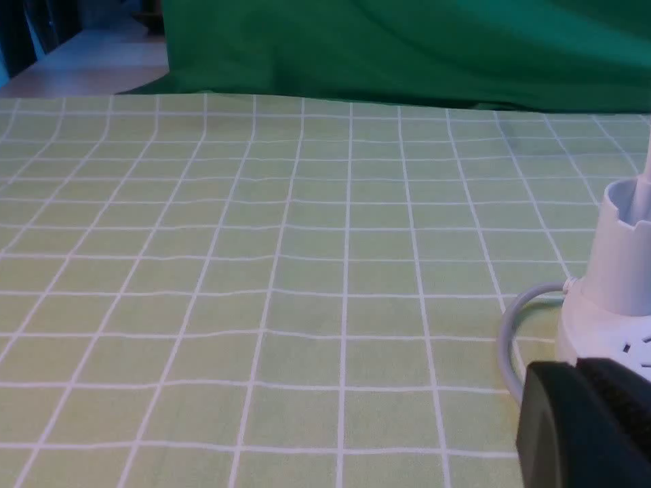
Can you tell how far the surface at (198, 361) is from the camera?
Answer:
341mm
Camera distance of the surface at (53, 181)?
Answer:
528mm
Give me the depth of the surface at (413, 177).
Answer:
520mm
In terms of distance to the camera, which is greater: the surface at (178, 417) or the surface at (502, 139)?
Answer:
the surface at (502, 139)
